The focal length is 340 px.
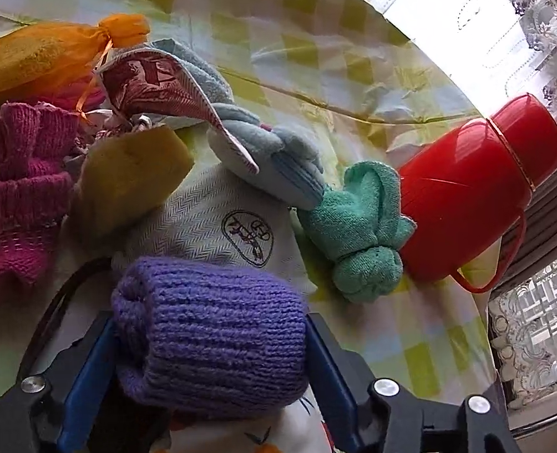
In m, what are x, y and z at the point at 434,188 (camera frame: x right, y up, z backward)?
(0.157, 0.037, -0.317)

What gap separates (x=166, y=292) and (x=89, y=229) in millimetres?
72

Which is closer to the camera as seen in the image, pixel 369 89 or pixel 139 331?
pixel 139 331

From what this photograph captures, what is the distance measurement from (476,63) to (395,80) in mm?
485

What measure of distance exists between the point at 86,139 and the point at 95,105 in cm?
5.2

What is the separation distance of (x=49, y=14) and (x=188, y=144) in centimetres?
20.6

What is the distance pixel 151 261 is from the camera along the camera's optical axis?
10.9 cm

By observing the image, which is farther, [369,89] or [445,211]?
[369,89]

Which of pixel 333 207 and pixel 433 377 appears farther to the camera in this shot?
pixel 433 377

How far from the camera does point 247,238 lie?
0.566ft

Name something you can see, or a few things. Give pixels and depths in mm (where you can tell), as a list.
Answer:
- rolled purple knit sock [214, 335]: 96 mm
- light blue plush [270, 151]: 163 mm
- red thermos jug [475, 190]: 290 mm
- magenta knit glove [4, 190]: 103 mm
- orange mesh pouch [31, 63]
- teal towel knot [364, 229]: 240 mm

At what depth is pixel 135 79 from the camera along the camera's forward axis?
0.14 metres

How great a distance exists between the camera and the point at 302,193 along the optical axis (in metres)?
0.18

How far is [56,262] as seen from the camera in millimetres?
143

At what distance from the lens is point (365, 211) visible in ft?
0.80

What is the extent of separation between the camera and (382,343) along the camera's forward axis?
267mm

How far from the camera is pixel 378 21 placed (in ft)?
1.74

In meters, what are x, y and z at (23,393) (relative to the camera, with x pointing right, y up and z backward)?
(-0.059, -0.042, -0.058)
